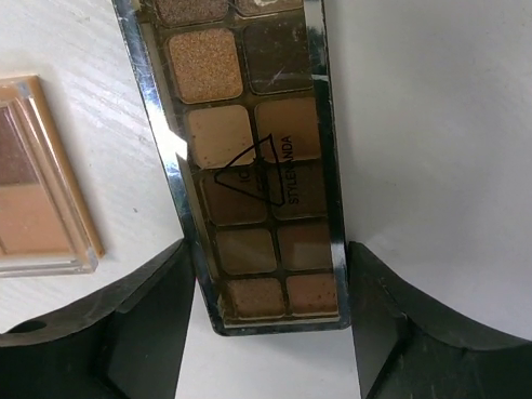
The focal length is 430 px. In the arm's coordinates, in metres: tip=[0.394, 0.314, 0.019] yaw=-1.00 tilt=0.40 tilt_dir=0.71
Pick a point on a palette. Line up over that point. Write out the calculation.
Palette: at (10, 214)
Where the gripper would land: (270, 250)
Gap right in the picture ≈ -0.089 m
Gap up in the picture ≈ 0.013 m
Picture right, in the arm's axes = (cos(yaw), sin(yaw)) = (cos(-1.00), sin(-1.00)) = (0.540, -0.841)
Picture up, in the arm's axes = (-sin(yaw), cos(yaw)) = (0.841, 0.540)
Move = gap right × picture right + gap up × picture up = -0.089 × (0.540, -0.841) + 0.013 × (0.841, 0.540) = (-0.037, 0.082) m
Goal = tip + move = (0.394, 0.314) + (-0.037, 0.082) = (0.357, 0.396) m
Length of the move = √((-0.037)² + 0.082²) = 0.090 m
Lined up already (within 0.02 m)? 0.090 ≥ 0.02, so no
